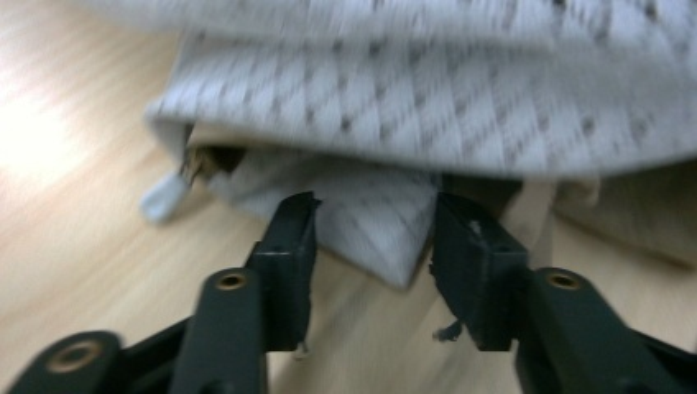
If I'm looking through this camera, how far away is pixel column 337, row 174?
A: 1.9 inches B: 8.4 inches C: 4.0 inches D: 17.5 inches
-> C
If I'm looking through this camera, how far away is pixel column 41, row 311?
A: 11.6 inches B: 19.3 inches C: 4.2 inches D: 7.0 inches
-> C
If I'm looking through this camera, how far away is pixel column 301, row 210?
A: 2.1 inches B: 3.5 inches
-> B
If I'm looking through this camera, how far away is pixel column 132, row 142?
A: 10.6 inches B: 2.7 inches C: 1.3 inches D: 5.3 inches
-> D
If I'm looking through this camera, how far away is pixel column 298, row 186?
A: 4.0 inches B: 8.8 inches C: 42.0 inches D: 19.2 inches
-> A
